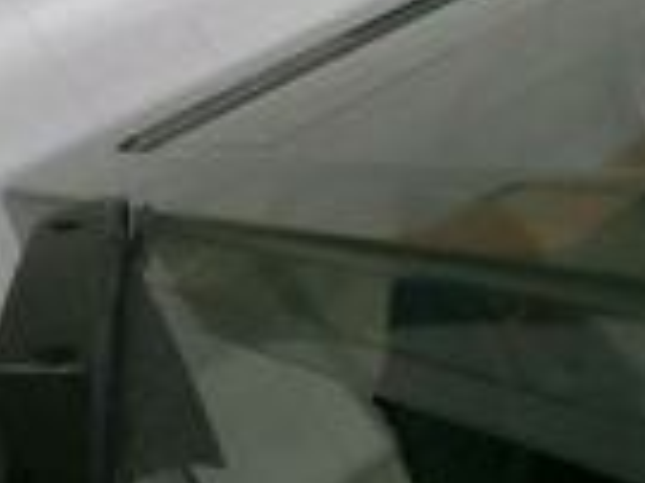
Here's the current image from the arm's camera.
How far back from the lens is point <45, 428>?
Somewhere near 74 mm.

Tell me how far it is between point <74, 451> and point <527, 437>.
I get 33 mm.

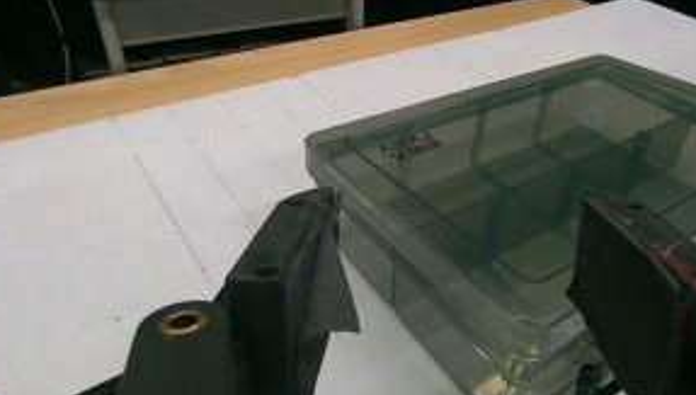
How far back from the lens is point <200, 35>?
Somewhere near 1620 mm.

Tell me how far it is between point <532, 90> and point <226, 78>.
I get 238 mm.

